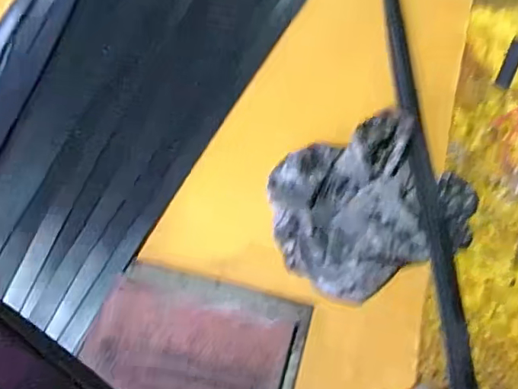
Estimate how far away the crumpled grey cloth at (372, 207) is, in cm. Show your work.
Endpoints: (287, 268), (460, 177)
Physical size ~ 31.1 cm
Size in pixels = sqrt((460 - 287)**2 + (268 - 177)**2) = 195 px
Focal length ~ 500 px
Depth = focal length * physical size / size in pixels = 500 * 31.1 / 195 = 79.7 cm
